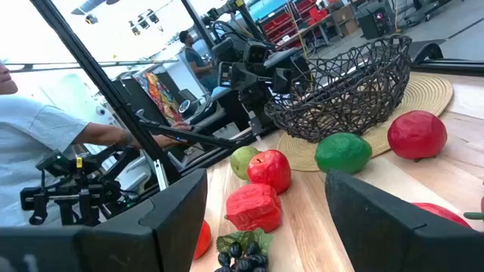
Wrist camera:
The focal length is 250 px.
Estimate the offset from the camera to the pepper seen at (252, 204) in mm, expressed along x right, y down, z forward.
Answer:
(13, 96, 348)
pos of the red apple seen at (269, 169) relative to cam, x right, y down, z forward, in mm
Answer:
(42, 53, 402)
